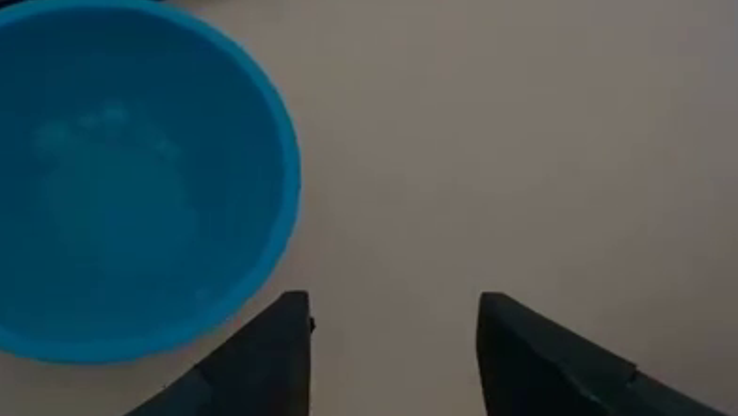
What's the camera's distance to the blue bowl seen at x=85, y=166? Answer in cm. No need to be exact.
Depth: 29 centimeters.
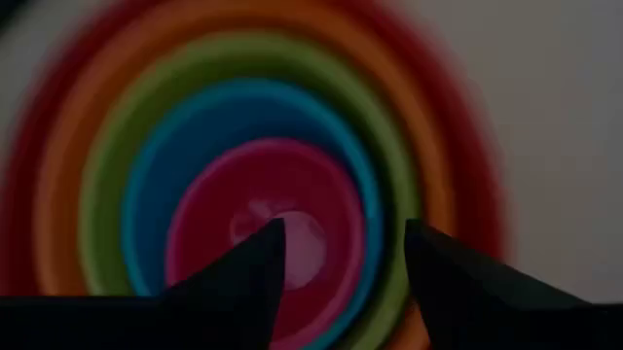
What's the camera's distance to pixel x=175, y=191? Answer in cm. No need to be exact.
Depth: 19 centimeters.
